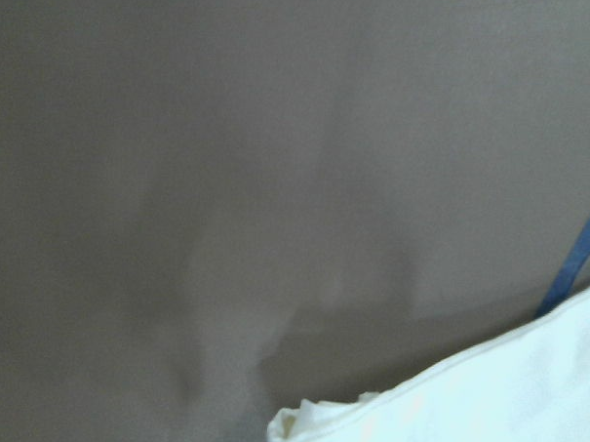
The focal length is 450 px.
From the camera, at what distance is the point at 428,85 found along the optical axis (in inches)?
6.89

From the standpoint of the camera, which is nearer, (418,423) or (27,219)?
(27,219)

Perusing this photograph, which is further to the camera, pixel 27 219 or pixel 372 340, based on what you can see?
pixel 372 340

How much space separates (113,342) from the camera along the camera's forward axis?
0.528ft

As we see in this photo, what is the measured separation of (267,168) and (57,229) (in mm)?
76

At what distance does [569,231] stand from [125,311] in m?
0.180

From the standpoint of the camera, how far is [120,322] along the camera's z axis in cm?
16.1

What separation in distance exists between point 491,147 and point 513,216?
0.097 feet

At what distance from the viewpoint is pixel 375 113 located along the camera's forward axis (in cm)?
17.2

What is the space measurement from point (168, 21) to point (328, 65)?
0.191ft

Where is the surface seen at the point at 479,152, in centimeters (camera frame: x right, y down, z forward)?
(7.3, -2.7, 18.1)

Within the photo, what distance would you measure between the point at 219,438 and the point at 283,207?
0.091 metres

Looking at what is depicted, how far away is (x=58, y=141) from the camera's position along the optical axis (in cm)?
15.4

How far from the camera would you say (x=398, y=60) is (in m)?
0.172

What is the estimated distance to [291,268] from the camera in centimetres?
17.1

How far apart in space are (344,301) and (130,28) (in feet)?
0.407

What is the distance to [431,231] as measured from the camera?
0.179m

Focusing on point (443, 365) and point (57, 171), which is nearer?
point (57, 171)

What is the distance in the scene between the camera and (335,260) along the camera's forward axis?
0.173 metres

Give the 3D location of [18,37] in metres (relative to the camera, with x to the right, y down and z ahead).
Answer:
(-0.091, -0.061, 0.150)

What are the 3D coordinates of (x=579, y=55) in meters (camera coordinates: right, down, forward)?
(0.116, -0.067, 0.184)
